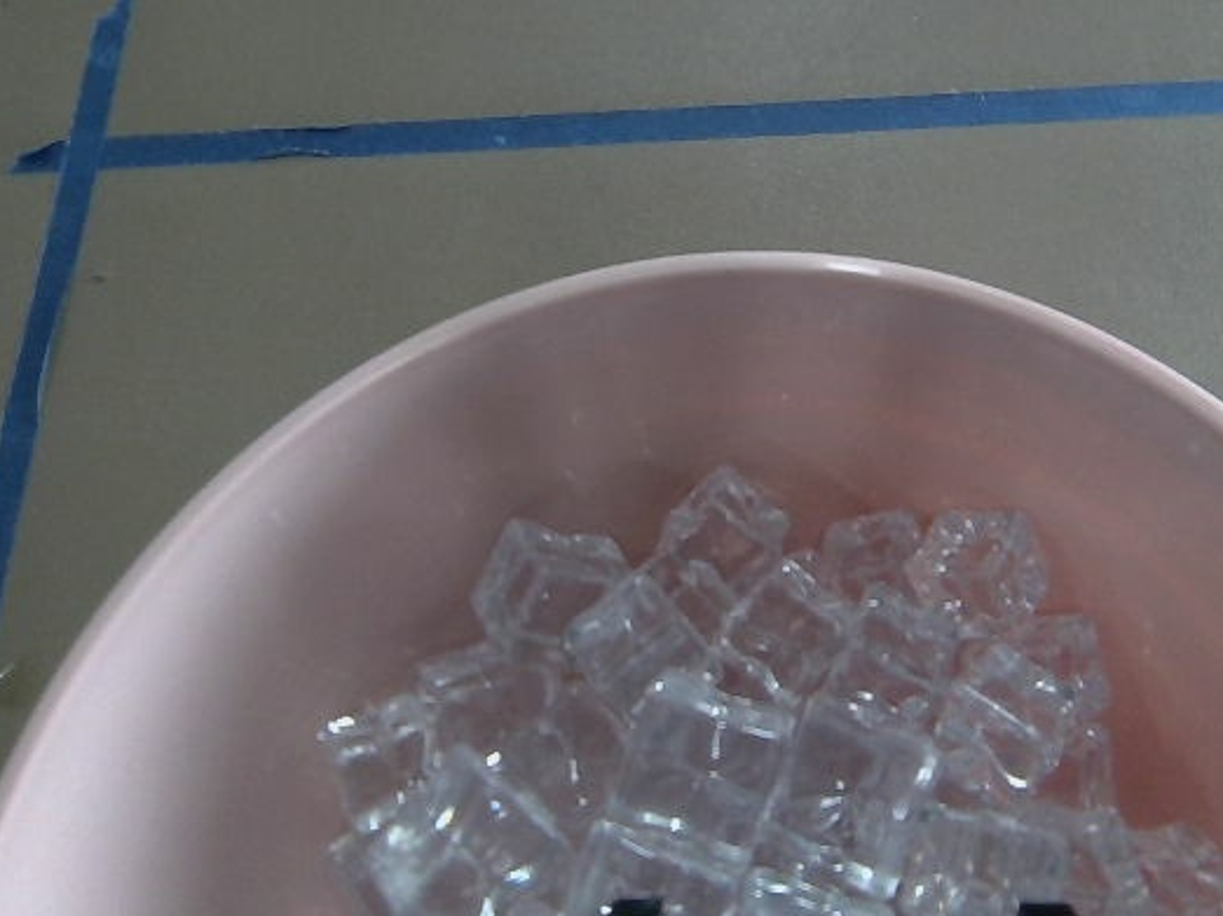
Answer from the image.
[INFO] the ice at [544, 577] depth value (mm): 205
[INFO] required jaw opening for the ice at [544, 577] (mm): 22
